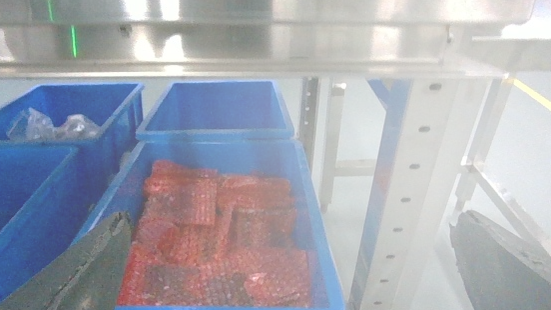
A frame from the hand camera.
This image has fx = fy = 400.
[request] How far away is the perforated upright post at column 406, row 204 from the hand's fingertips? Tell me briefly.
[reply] Distance is 42 centimetres.
